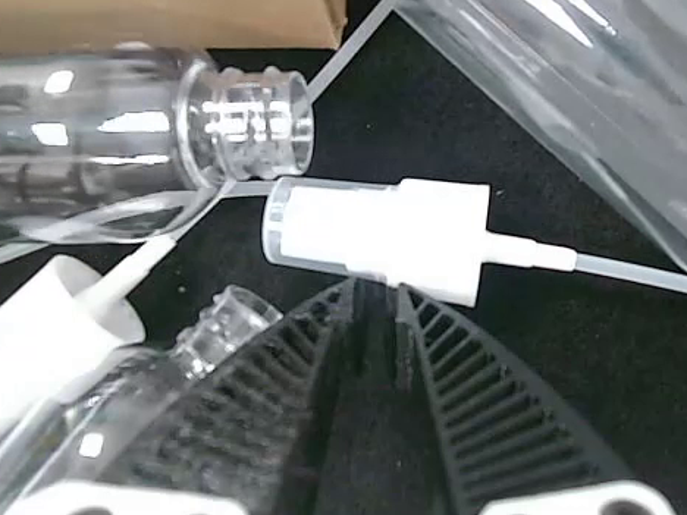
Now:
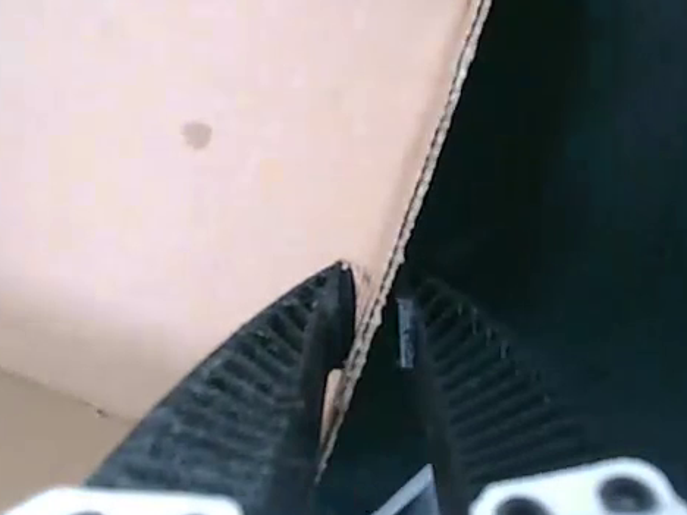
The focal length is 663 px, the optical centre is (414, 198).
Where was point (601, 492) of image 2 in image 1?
on the gripper
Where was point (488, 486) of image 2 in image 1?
on the gripper
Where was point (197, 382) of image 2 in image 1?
on the gripper
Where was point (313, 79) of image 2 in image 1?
out of view
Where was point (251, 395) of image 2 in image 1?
on the gripper
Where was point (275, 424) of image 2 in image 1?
on the gripper
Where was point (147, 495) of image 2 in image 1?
on the gripper
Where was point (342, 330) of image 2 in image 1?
on the gripper
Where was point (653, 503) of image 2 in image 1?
on the gripper
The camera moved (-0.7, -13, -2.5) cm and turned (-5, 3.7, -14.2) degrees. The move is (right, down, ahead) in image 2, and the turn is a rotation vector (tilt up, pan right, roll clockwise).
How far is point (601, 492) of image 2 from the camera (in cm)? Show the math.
Match in image 1: it moves with the camera, so can't triangulate
Depth by eye ≈ 8.0 cm
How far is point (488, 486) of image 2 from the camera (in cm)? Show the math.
Match in image 1: it moves with the camera, so can't triangulate
Depth by eye ≈ 8.4 cm
